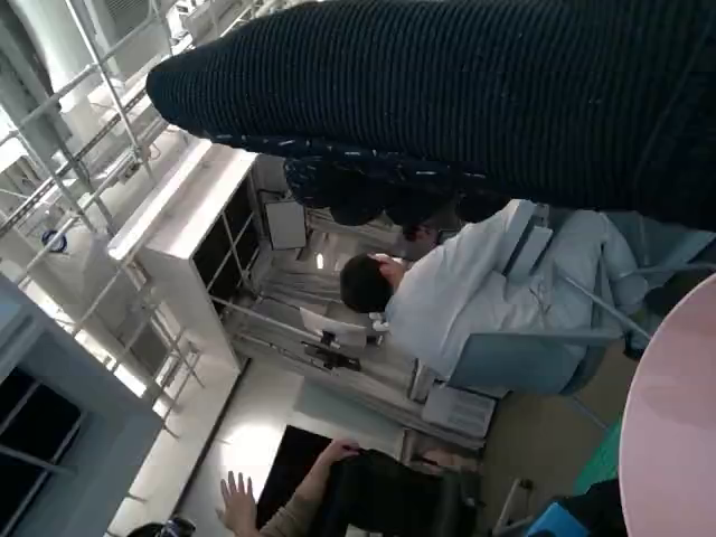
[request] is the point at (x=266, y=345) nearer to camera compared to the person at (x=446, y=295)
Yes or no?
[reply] no
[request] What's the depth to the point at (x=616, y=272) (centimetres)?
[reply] Looks like 146.9 cm.
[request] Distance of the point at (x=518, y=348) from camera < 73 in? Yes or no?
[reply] yes
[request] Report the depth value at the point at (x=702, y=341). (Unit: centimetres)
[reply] Close to 32.5 cm.
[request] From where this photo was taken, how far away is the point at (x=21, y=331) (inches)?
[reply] Close to 75.6 in.
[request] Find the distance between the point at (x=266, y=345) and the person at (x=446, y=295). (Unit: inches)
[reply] Roughly 140.1 in.
